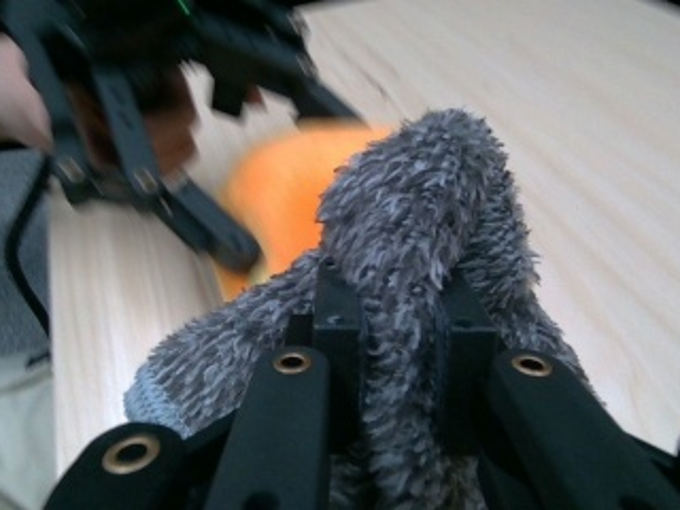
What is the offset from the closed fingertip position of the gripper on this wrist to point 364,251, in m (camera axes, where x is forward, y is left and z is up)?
(-0.027, 0.004, 0.007)

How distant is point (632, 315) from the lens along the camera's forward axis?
233mm

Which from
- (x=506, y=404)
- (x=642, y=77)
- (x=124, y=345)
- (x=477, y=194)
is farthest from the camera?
(x=642, y=77)

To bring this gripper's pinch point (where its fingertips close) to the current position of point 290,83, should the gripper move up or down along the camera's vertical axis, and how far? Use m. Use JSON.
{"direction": "up", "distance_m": 0.077}

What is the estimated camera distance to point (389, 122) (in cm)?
35.4

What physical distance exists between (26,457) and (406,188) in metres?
0.329

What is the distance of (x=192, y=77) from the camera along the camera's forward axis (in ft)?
1.334

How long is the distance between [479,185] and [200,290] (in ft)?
0.647

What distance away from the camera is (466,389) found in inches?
2.87

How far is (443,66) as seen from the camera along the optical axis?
0.407 metres

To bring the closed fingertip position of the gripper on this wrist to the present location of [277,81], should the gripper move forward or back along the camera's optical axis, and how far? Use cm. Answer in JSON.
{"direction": "forward", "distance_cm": 7.7}

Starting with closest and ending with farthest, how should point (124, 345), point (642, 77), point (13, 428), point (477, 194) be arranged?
point (477, 194) < point (124, 345) < point (13, 428) < point (642, 77)

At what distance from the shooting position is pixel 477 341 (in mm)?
71

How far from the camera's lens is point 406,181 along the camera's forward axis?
0.285 feet

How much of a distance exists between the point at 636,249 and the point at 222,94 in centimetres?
23.8

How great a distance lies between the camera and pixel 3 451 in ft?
0.966

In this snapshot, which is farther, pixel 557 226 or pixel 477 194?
pixel 557 226

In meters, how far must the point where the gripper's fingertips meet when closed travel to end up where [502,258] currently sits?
0.032

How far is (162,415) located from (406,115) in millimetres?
318

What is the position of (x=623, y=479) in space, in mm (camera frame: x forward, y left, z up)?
(48, -30, -23)

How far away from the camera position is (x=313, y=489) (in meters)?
0.047

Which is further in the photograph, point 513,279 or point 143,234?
point 143,234

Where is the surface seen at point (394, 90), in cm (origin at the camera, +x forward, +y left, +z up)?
(38.4, -4.5, 13.7)

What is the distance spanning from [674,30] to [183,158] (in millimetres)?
474

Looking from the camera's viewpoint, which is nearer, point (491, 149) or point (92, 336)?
point (491, 149)

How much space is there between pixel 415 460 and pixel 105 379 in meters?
0.193

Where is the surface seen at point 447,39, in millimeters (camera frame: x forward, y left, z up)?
(441, -103, 207)
